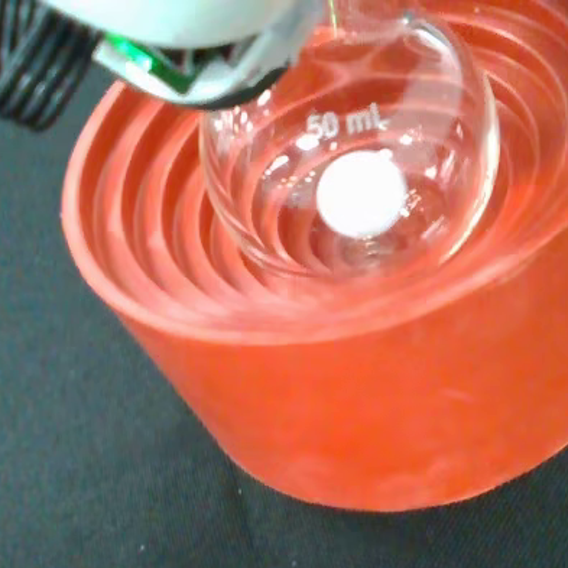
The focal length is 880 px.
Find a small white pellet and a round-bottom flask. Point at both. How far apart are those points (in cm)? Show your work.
Small white pellet: pixel (362, 192), depth ≈ 13.1 cm
Round-bottom flask: pixel (356, 138), depth ≈ 13.4 cm
Difference in the image plane ≈ 0.9 cm
Depth difference = 13.4 − 13.1 = 0.3 cm
Total distance = √(difference in the image plane² + depth difference²) = √(0.9² + 0.3²) = 0.9 cm
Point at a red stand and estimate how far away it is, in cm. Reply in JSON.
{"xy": [377, 363], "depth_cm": 11.8}
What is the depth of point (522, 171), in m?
0.137
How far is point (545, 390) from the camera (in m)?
0.134
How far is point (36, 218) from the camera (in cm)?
22.5
